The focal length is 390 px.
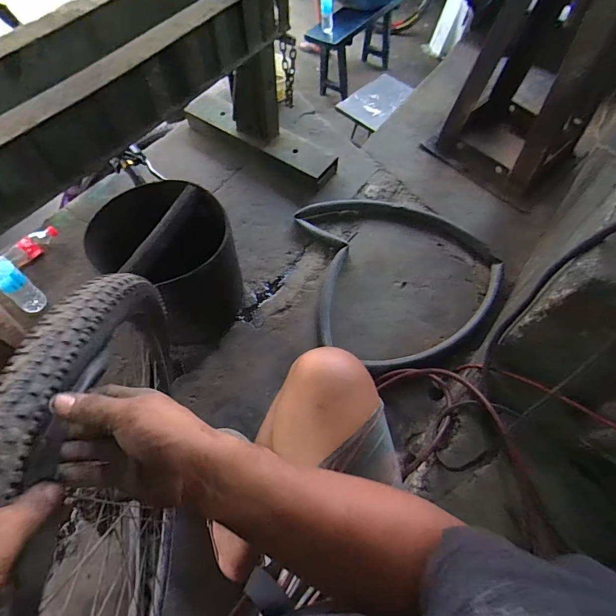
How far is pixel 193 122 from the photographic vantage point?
54.83 inches

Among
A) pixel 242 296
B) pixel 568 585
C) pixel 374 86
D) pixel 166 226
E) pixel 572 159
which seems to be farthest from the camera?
pixel 374 86

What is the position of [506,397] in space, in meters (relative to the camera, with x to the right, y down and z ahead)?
(0.383, 0.173, 0.752)

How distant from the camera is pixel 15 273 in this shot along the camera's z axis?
95.1 cm

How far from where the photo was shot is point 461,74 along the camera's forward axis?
1497 mm

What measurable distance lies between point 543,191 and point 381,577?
4.516 ft

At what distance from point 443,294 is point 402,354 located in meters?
0.220

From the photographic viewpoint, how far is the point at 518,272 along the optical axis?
1.136 m

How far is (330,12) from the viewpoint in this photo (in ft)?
7.465

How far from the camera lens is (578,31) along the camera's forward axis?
0.934 meters

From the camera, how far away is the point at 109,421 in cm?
31.4

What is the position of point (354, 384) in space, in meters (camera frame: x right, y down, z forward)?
(0.060, 0.099, 0.506)

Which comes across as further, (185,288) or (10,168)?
(185,288)

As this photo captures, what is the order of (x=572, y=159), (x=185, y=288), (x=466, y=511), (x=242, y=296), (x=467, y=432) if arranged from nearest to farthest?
(x=466, y=511)
(x=467, y=432)
(x=185, y=288)
(x=242, y=296)
(x=572, y=159)

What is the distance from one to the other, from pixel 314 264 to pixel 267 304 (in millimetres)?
183

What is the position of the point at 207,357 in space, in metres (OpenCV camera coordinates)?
(-0.259, 0.128, 1.006)

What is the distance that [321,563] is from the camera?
0.325 meters

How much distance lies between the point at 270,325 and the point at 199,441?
28.39 inches

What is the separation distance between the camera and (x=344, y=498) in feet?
1.114

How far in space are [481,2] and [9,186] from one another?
1932mm

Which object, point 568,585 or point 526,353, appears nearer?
point 568,585

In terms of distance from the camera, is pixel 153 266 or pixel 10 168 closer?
pixel 10 168

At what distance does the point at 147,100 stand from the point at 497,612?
35.74 inches
